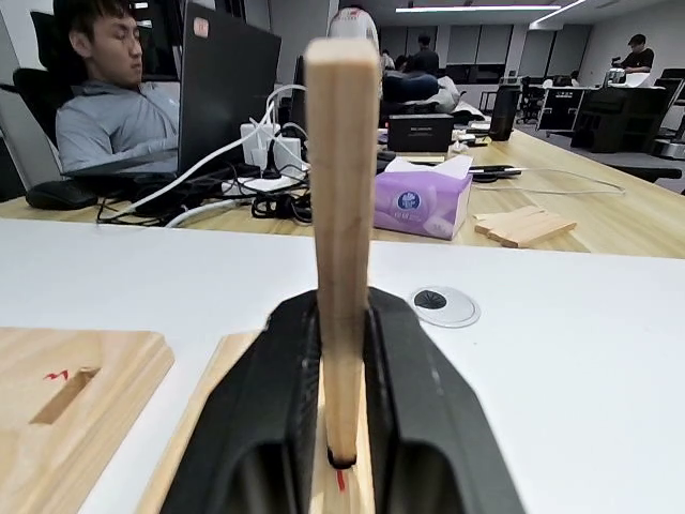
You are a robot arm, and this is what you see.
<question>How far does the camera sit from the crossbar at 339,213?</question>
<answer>Approximately 7.0 cm.</answer>
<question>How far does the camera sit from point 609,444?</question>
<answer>Approximately 16.7 cm.</answer>
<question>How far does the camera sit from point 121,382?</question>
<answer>Approximately 17.3 cm.</answer>
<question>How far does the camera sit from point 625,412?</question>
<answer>Approximately 18.2 cm.</answer>
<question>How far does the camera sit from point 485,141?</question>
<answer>Approximately 104.5 cm.</answer>
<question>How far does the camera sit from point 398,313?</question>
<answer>Approximately 7.9 cm.</answer>
